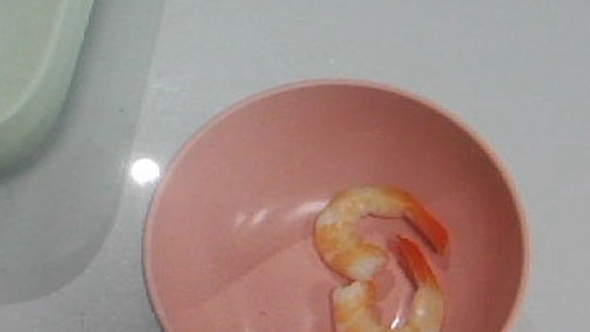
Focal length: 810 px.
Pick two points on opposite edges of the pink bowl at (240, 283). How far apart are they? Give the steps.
Physical size ≈ 13.3 cm
Opposite edges: (145, 253), (526, 253)
Apparent size = 526 - 145 = 381 px
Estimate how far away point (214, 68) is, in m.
0.393
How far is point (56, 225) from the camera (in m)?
0.357
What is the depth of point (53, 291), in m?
0.343
